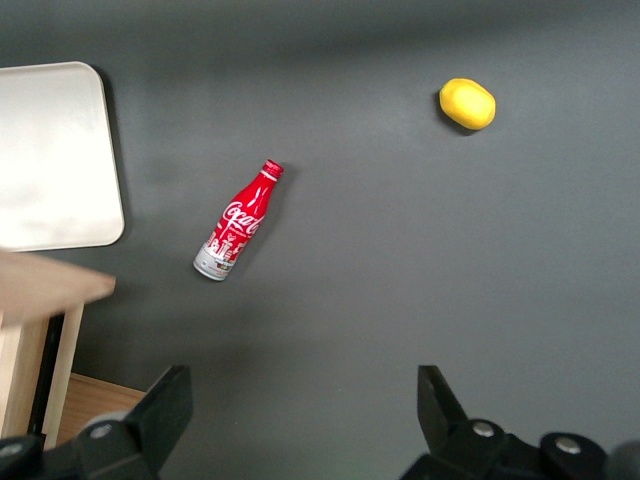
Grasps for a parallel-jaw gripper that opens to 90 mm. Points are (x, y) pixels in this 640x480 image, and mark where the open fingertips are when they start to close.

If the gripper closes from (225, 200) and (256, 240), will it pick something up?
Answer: Yes

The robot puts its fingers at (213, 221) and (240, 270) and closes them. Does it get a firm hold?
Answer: Yes

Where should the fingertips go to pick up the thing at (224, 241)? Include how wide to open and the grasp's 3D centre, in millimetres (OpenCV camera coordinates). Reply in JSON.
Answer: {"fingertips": [[222, 206], [263, 233]], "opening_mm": 71, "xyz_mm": [-118, -30, 558]}

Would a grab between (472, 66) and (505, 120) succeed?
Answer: No

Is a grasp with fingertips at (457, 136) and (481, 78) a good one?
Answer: Yes

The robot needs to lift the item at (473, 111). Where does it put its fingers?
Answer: [[449, 128], [479, 82]]

